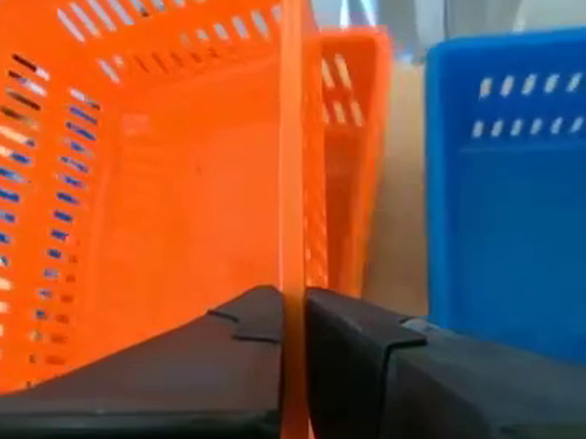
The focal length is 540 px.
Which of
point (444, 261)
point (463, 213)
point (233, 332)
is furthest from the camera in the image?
point (463, 213)

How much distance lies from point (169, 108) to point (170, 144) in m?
0.017

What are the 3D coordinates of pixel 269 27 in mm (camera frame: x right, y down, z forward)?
(-9, -71, 196)

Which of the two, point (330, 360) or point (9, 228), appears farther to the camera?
point (9, 228)

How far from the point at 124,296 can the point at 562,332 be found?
16.7cm

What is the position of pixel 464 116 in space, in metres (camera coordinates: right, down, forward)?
(0.069, -0.042, 0.224)

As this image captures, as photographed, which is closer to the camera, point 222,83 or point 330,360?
point 330,360

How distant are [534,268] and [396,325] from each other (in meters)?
0.169

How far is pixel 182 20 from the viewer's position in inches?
7.61

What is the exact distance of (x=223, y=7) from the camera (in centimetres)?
18.8

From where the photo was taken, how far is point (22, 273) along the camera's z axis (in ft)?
0.622

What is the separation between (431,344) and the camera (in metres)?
0.065

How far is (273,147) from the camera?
0.197 metres

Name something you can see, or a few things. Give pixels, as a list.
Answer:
- orange mesh plastic basket [127,167]

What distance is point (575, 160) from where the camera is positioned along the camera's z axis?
23.0 cm

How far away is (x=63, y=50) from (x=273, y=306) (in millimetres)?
166

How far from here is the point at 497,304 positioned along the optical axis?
219mm

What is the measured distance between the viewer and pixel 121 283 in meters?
0.202
